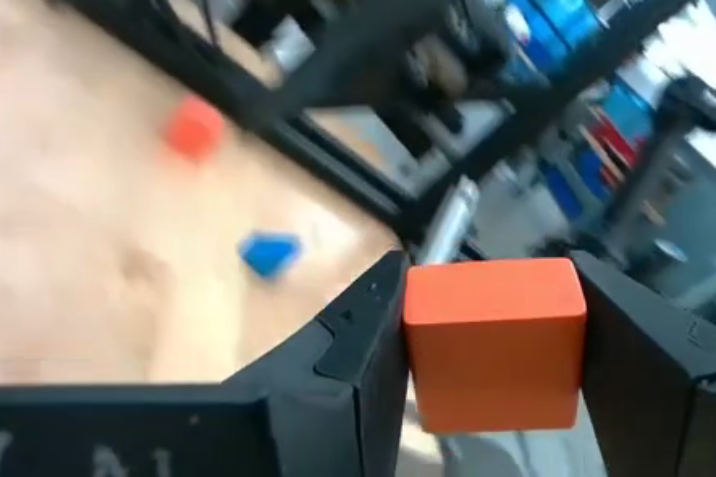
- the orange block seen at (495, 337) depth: 8.4 cm
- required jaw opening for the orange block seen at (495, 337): 3.0 cm
